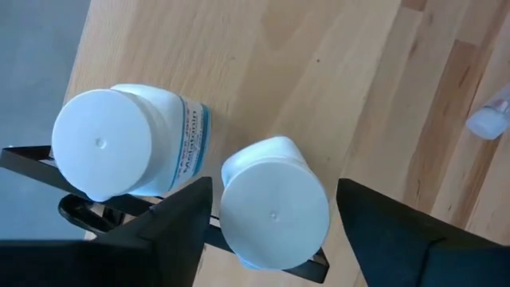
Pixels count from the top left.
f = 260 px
the round white cap at (273, 211) - width:
36 millimeters
the white bottle at (130, 136) observed depth:
92 millimeters
the round white cap at (273, 211) depth estimate:
86 millimeters
